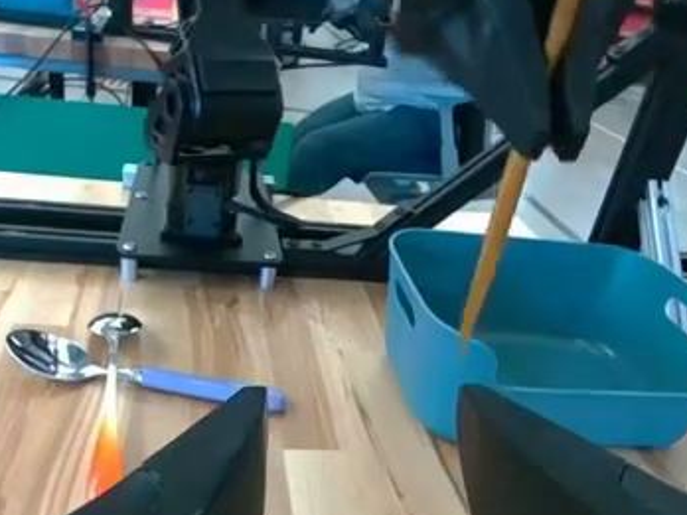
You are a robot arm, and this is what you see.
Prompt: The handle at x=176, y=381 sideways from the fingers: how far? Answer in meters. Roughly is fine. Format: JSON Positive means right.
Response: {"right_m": -0.09}

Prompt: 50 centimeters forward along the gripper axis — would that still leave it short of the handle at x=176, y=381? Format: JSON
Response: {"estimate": false}

